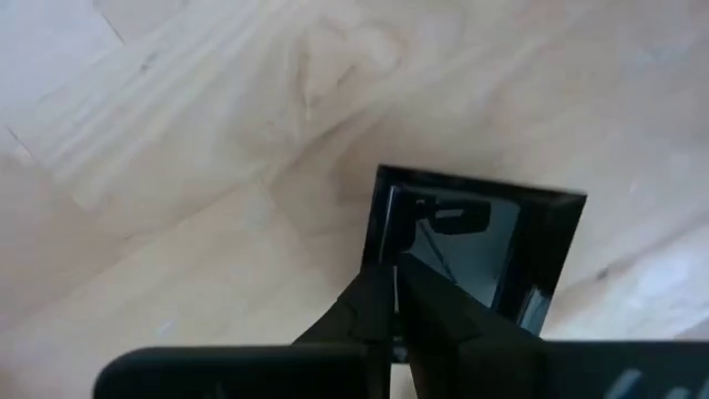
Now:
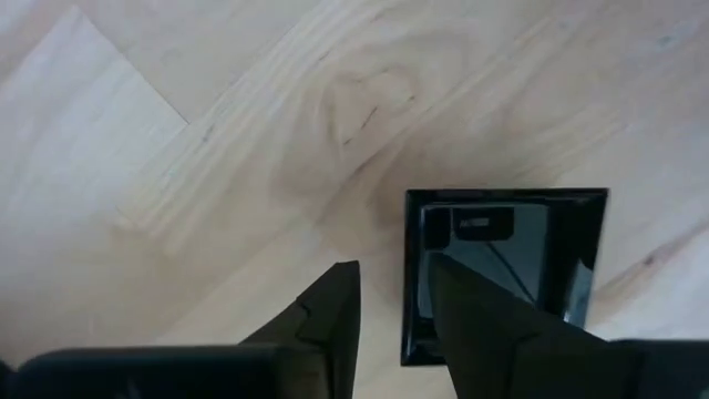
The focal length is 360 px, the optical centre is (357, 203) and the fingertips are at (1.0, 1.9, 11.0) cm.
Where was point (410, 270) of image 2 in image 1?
[366, 254]
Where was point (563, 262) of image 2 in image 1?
[524, 268]
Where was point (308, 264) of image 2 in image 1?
[250, 235]
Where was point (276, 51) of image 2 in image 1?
out of view
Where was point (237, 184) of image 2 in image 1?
[177, 129]
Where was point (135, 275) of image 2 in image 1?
[29, 223]
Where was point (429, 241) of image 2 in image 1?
[393, 227]
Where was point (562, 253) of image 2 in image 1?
[527, 254]
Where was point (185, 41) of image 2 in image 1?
out of view
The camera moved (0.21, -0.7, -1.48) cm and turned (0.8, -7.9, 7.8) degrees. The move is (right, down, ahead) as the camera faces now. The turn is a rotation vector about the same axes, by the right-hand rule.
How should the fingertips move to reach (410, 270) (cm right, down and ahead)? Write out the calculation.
In image 1: (366, 254)
Lens distortion: small
With the camera's turn undone = (366, 254) rotated by (-0.8, 7.9, -7.8) degrees = (423, 255)
Parallax in y = 255 - 270 = -15 px
Pixels from centre = 255 - 203 = 52 px
Depth = (focal length × move down - pixels from centre × move ahead) / parallax = (360 × (-0.7) - 52 × (-1.48)) / (-15) = (-252 - (-76.96)) / (-15) = -175.04 / (-15) = 11.7 cm
Right of the camera = (x - centre x) × depth / focal length = (410 - 357) × 11.7 / 360 = 1.7 cm
Down from the camera = (y - centre y) × depth / focal length = (270 - 203) × 11.7 / 360 = 2.2 cm
Offset = (right, down, depth) - fingertips = (1.7, 2.2, 11.7) - (1.0, 1.9, 11.0) = (0.7, 0.3, 0.7) cm
Between the fingers? maybe
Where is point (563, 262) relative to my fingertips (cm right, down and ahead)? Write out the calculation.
In image 1: (524, 268)
Lens distortion: small
With the camera's turn undone = (524, 268) rotated by (-0.8, 7.9, -7.8) degrees = (598, 250)
Parallax in x = 598 - 563 = 35 px
Pixels from centre = 598 - 357 = 241 px
Depth = (focal length × move right - pixels from centre × move ahead) / parallax = (360 × 0.21 - 241 × (-1.48)) / 35 = (75.6 - (-356.68)) / 35 = 432.28 / 35 = 12.4 cm
Right of the camera = (x - centre x) × depth / focal length = (563 - 357) × 12.4 / 360 = 7.1 cm
Down from the camera = (y - centre y) × depth / focal length = (262 - 203) × 12.4 / 360 = 2.0 cm
Offset = (right, down, depth) - fingertips = (7.1, 2.0, 12.4) - (1.0, 1.9, 11.0) = (6.1, 0.1, 1.4) cm
Between the fingers? no
